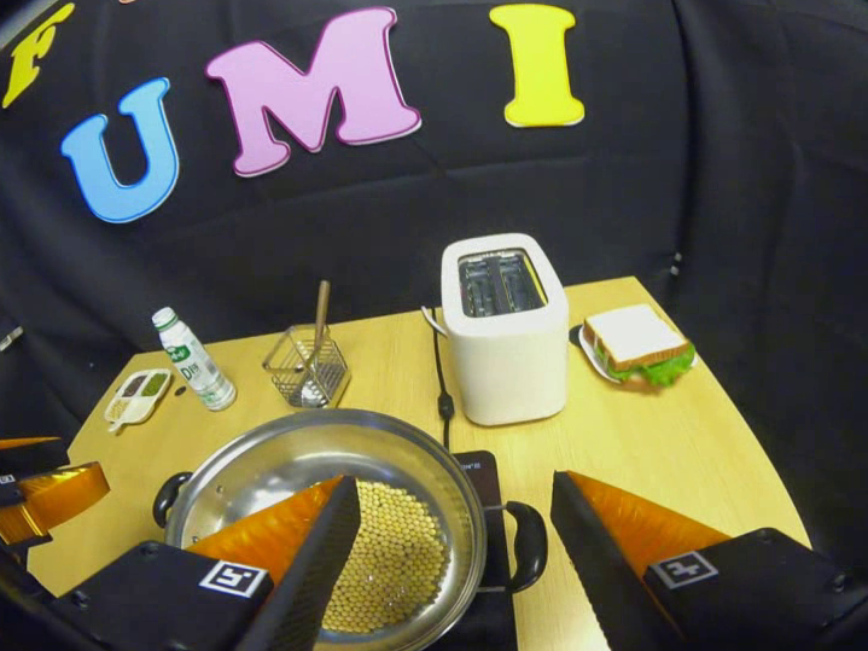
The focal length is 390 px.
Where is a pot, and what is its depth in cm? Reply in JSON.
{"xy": [303, 449], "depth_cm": 32.5}
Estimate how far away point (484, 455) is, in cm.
36.7
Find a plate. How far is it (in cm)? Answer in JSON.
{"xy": [595, 364], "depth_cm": 48.9}
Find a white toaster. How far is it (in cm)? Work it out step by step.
Location: (506, 329)
Edges: (448, 338), (569, 319)
Span in pixels = sqrt((569 - 448)**2 + (338 - 319)**2) = 122 px
Real span ~ 11.9 cm
Distance = focal length * real span / span in pixels = 390 * 11.9 / 122 = 38.0 cm
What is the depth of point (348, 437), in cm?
32.0
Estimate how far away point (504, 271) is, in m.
0.463
